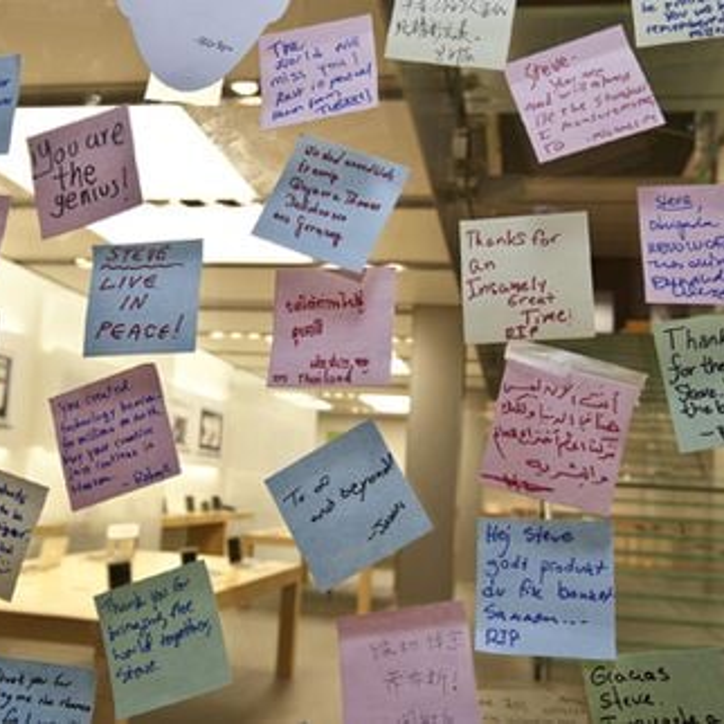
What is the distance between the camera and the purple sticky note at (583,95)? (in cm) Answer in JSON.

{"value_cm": 70.8}

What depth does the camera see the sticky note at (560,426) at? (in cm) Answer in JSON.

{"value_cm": 68.2}

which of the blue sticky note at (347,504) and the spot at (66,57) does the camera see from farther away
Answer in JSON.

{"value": "spot at (66,57)"}

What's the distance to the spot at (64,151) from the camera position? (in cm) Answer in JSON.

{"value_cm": 75.0}

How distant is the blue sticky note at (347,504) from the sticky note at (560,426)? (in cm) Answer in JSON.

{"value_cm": 12.7}

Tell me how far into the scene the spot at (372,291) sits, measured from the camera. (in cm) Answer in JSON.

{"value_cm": 70.8}

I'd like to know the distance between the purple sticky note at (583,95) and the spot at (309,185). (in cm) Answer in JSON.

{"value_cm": 16.6}

